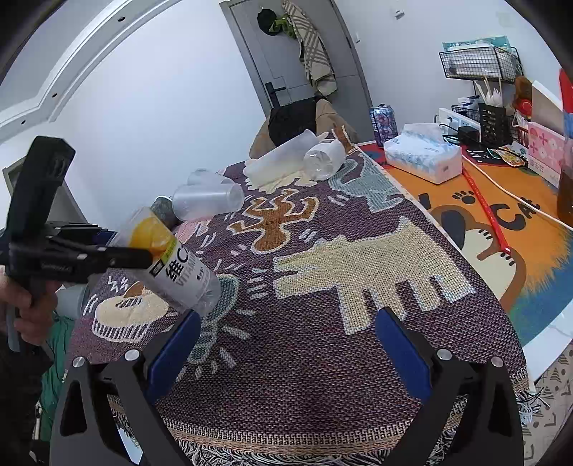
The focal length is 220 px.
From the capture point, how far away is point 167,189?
75.99 inches

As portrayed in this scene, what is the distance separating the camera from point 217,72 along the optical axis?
4.373 ft

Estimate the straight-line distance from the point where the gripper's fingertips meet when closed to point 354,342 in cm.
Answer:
7.5

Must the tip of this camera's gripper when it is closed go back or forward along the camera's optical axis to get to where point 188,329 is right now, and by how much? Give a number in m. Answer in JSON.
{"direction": "back", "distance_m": 0.033}

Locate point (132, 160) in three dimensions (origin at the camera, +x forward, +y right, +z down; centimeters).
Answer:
(170.7, -156.0, -86.2)

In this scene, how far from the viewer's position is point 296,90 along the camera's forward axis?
146.6cm

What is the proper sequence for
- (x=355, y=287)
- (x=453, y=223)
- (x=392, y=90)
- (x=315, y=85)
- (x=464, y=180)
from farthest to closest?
(x=315, y=85) → (x=392, y=90) → (x=464, y=180) → (x=453, y=223) → (x=355, y=287)

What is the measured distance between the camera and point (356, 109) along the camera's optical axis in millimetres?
1536

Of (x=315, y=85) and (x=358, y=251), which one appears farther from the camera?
(x=315, y=85)

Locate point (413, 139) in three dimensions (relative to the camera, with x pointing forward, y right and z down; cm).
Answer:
(32.7, 23.7, -19.8)

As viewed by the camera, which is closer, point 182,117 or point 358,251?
point 358,251

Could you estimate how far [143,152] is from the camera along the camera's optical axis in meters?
1.678

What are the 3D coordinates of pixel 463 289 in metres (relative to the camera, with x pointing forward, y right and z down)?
(0.146, 0.158, 0.039)

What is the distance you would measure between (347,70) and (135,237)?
1953 millimetres

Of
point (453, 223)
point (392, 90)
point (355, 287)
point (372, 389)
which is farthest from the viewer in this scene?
point (392, 90)

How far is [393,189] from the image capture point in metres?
0.310

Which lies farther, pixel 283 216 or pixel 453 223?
pixel 283 216

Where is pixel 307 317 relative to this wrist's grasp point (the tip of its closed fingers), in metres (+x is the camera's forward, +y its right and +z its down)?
(0.067, 0.018, 0.029)

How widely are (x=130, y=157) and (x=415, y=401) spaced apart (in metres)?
2.503

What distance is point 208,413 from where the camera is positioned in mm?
140

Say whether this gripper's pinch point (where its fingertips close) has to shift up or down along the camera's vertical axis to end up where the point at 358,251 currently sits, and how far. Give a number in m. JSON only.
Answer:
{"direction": "up", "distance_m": 0.030}

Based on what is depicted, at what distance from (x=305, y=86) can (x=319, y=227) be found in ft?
5.611

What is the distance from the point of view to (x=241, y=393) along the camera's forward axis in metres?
0.152

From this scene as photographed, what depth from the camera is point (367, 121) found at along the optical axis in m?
1.597

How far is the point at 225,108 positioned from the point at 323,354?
1.930m

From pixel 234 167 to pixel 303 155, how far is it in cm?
24.7

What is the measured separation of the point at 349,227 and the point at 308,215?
0.259 feet
